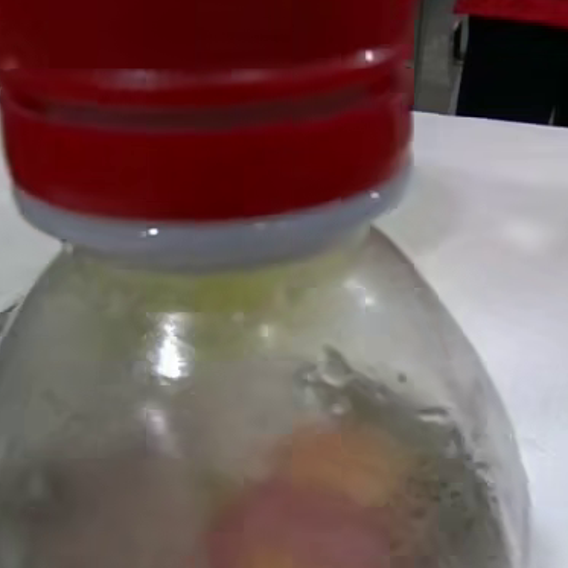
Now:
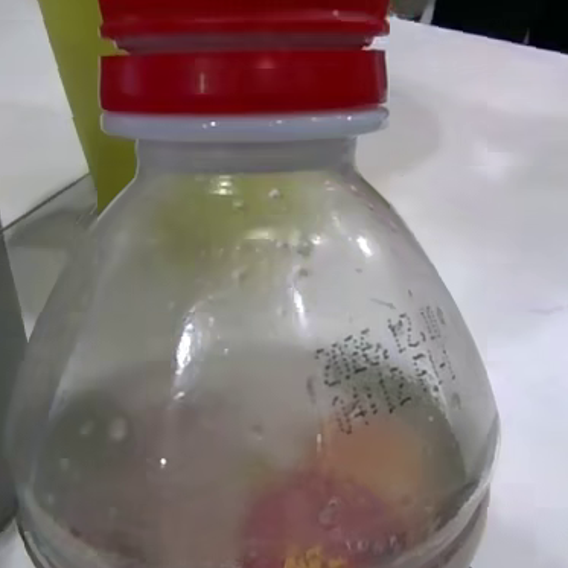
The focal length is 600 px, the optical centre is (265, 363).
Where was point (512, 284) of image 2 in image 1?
[565, 363]
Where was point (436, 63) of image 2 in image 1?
[456, 145]
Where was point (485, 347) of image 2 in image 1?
[539, 441]
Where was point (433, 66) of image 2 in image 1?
[453, 148]
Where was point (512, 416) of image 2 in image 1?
out of view
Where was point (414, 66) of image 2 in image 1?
[433, 149]
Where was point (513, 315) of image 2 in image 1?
out of view
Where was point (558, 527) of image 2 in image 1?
out of view
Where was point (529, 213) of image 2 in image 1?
out of view
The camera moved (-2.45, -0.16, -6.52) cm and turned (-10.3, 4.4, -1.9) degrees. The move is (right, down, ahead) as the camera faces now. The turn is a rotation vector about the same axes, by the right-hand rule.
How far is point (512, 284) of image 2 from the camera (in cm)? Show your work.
In image 1: (565, 363)
Lens distortion: small
With the camera's turn undone = (565, 363) rotated by (10.3, -4.4, 1.9) degrees = (515, 265)
Parallax in y = 265 − 284 = -19 px
Pixels from centre = 265 − 363 = -98 px
Depth = (focal length × move down − pixels from centre × move ahead) ÷ parallax = (600 × (-0.16) − (-98) × (-6.52)) ÷ (-19) = (-96 − 638.96) ÷ (-19) = -734.96 ÷ (-19) = 38.7 cm
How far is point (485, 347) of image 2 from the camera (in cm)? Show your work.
In image 1: (539, 441)
Lens distortion: small
With the camera's turn undone = (539, 441) rotated by (10.3, -4.4, 1.9) degrees = (482, 340)
Parallax in y = 340 − 347 = -7 px, too small to triangulate
Depth by eye ≈ 35.5 cm
